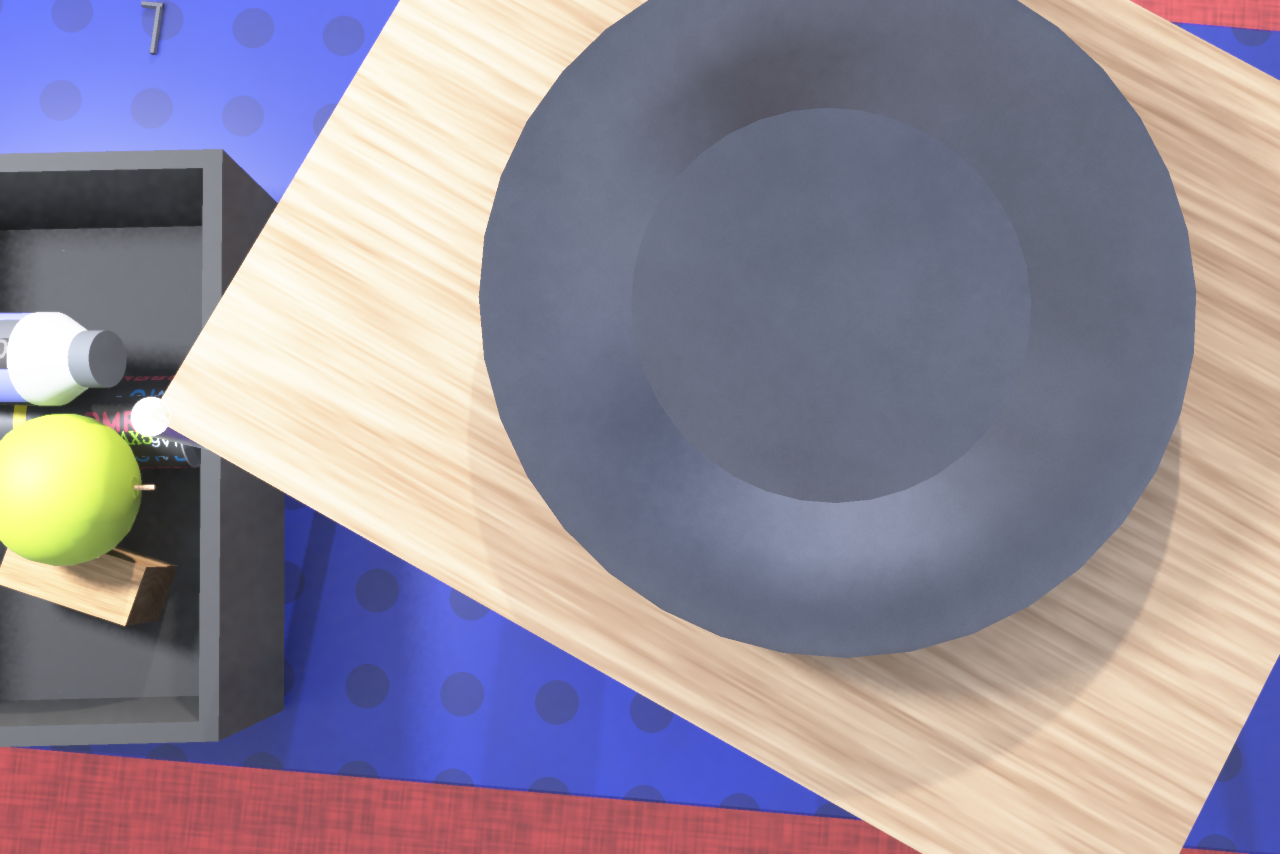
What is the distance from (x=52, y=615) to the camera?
750mm

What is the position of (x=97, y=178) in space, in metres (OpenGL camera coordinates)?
(-0.285, 0.131, -0.670)

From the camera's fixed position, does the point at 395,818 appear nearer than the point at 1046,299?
No

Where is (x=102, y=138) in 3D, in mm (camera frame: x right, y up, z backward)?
(-329, 176, -779)

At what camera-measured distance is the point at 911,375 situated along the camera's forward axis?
1.529ft

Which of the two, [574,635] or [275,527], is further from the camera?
[275,527]

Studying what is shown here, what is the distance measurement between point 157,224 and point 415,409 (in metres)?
0.381

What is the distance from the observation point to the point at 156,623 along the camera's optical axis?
0.750 metres

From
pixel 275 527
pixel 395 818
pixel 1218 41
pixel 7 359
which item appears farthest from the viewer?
pixel 395 818

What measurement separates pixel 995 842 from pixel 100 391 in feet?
1.735

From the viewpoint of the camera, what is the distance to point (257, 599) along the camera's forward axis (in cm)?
70.1

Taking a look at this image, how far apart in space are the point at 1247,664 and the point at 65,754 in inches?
48.42

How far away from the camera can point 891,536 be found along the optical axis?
45.6cm

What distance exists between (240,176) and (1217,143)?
481 mm

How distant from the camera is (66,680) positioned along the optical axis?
2.449 feet

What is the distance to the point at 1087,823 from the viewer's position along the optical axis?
0.456 meters

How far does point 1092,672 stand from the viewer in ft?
1.512
